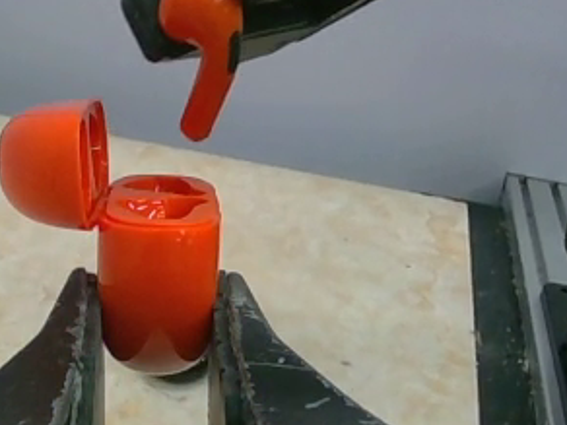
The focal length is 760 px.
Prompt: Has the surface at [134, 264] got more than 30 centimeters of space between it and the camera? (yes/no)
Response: No.

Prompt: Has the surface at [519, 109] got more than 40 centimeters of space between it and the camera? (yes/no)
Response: Yes.

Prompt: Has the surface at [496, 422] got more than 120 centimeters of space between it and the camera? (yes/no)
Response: No.

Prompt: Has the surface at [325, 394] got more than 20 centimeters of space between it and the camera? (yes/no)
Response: No.

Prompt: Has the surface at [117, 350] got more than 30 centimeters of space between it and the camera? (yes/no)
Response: No.

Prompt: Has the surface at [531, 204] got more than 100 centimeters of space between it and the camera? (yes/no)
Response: No.

